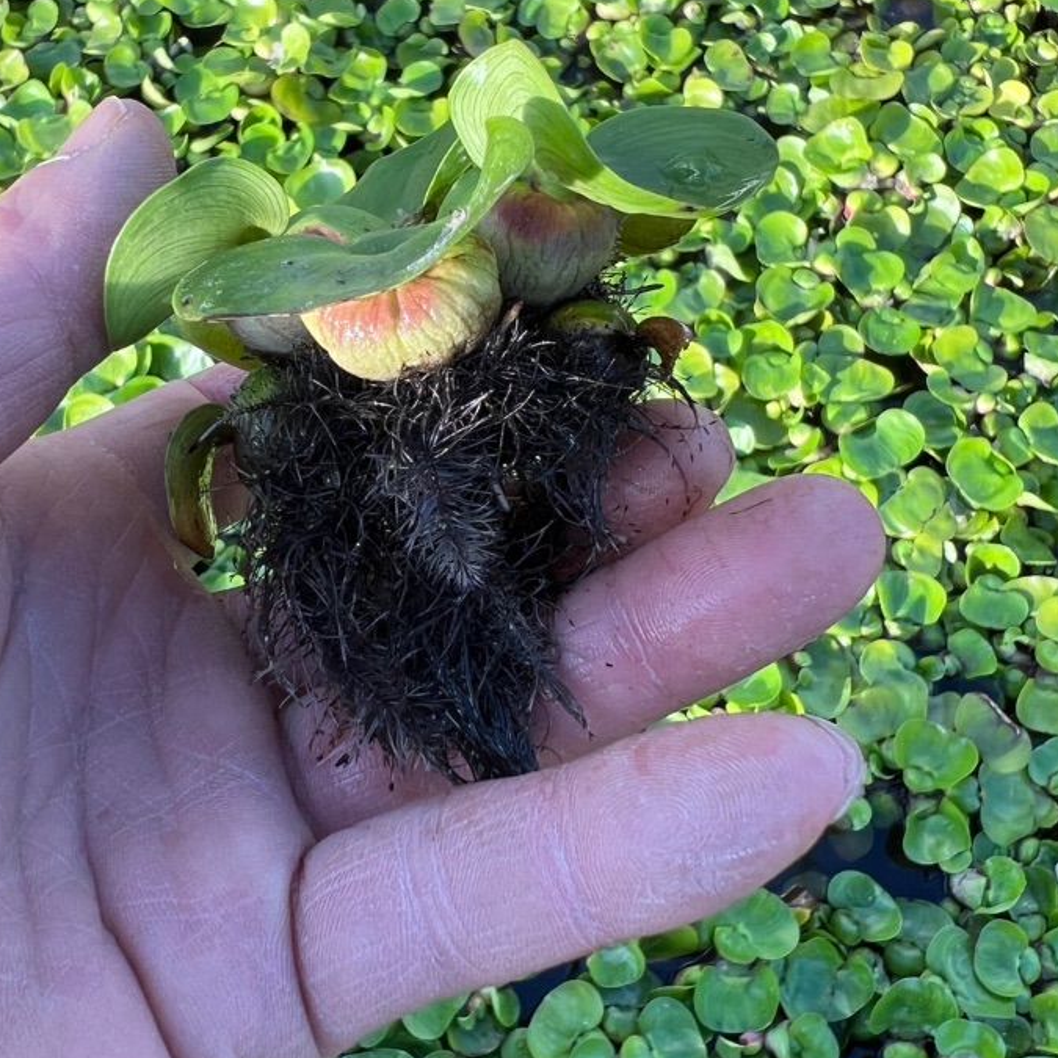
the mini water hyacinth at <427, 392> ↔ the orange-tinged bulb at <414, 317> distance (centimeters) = 0.9
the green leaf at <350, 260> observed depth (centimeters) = 20.0
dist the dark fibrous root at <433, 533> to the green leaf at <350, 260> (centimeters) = 3.2
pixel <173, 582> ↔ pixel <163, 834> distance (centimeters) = 3.4
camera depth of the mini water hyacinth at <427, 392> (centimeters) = 21.4
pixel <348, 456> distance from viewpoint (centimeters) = 21.9
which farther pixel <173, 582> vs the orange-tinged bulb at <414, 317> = pixel <173, 582>
